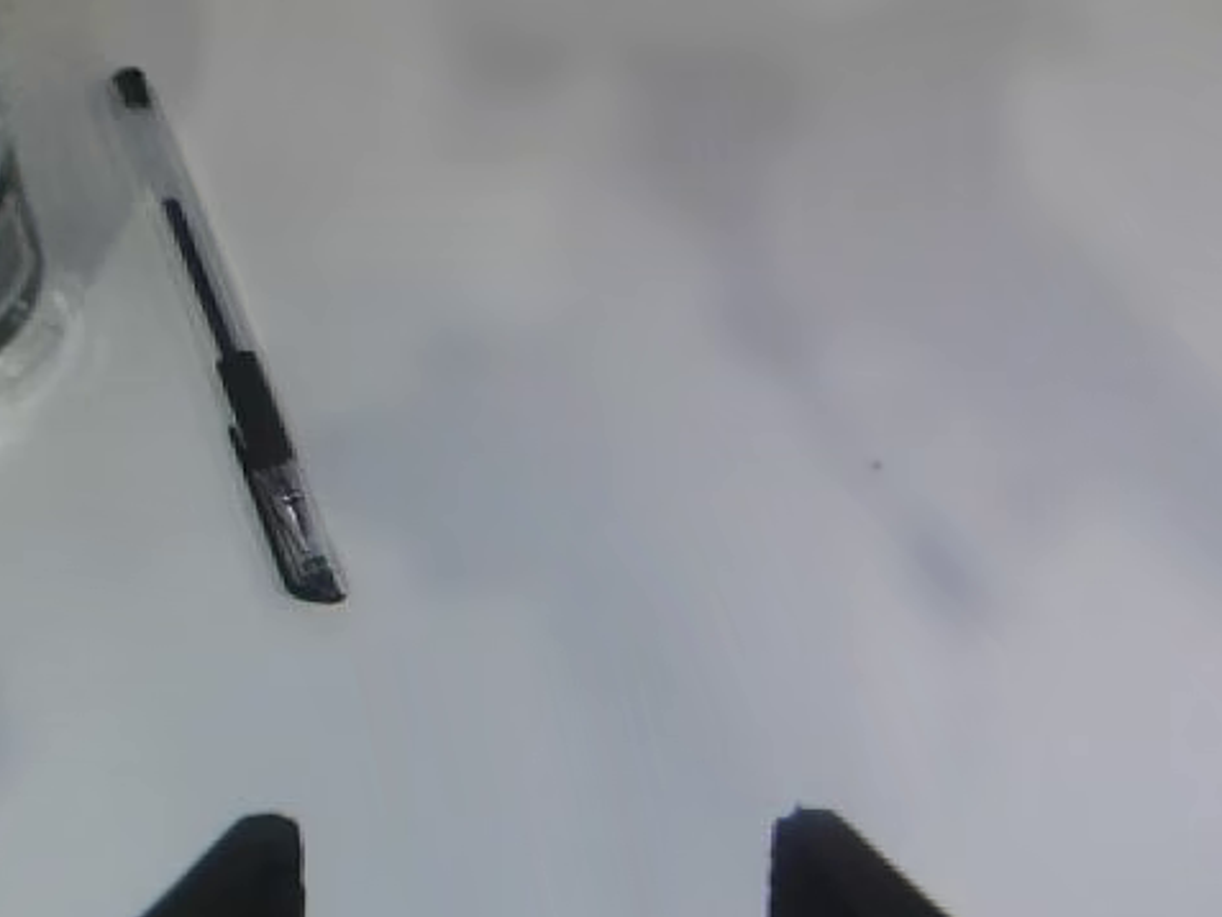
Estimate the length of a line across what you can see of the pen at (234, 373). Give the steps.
True span ≈ 15.0 cm
Edge pixels: (120, 70), (321, 602)
Span in pixels = sqrt((321 - 120)^2 + (602 - 70)^2) = 569 px
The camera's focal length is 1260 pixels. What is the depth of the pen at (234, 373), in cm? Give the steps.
Depth = focal length * true span / span in pixels = 1260 * 15.0 / 569 = 33.2 cm
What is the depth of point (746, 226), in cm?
36.3
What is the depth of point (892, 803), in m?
0.332
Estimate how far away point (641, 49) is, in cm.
36.9
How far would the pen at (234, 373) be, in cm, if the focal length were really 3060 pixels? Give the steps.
Depth = focal length * true span / span in pixels = 3060 * 15.0 / 569 = 80.7 cm
